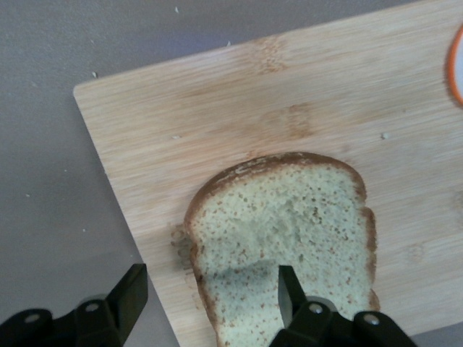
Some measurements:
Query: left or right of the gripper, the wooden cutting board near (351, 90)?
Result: Right.
